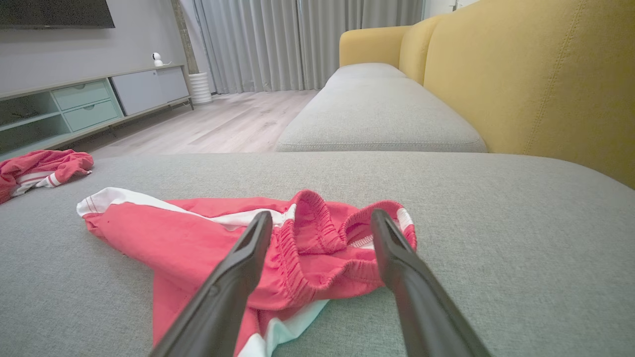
[request] Give the 3D distance separating the spot at pixel [226, 86] and the spot at pixel [575, 26].
[reply] 13.9 feet
[request] Give the 3D distance separating the spot at pixel [224, 137] and the spot at pixel [331, 40].
[reply] 7.8 feet
[request] Give the 3D distance separating the spot at pixel [189, 211] and the spot at pixel [50, 314].
[reply] 0.5 feet
[request] What depth does the camera see the spot at pixel [50, 314] at?
[reply] 0.7 feet
